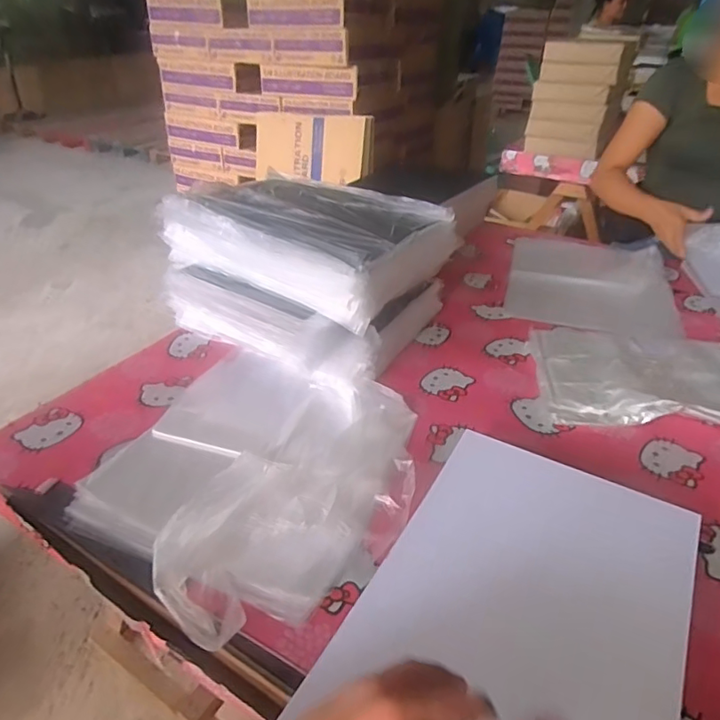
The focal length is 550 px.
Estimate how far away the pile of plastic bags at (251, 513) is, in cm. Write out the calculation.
Endpoints: (389, 388), (169, 613)
Actual span ≈ 39.4 cm
Span in the image = √((389 − 169)² + (613 − 388)²) = 315 px
Distance = focal length × actual span ÷ span in the image = 550 × 39.4 ÷ 315 = 68.8 cm
